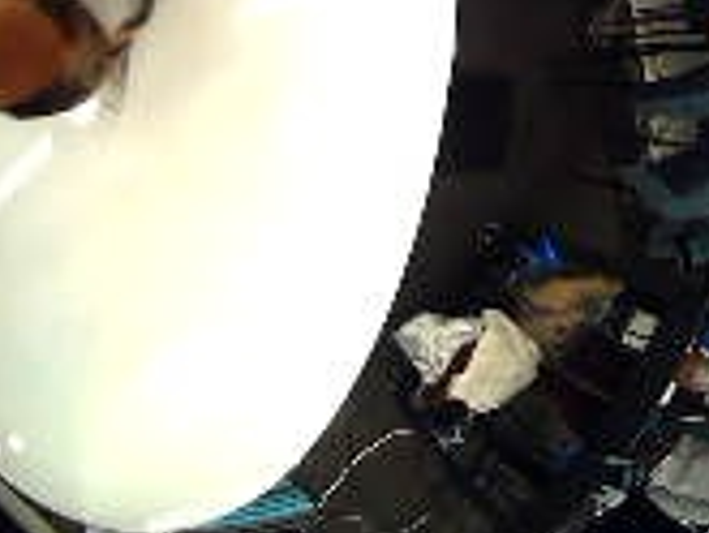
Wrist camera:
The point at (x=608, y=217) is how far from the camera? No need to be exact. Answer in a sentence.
The z-distance from the camera to the point at (x=608, y=217) is 62 inches.
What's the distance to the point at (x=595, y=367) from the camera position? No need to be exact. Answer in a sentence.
From where the picture was taken, the point at (x=595, y=367) is about 44 inches away.
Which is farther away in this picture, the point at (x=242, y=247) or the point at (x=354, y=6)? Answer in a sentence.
Comparing the point at (x=242, y=247) with the point at (x=354, y=6), the object at greater depth is the point at (x=242, y=247).
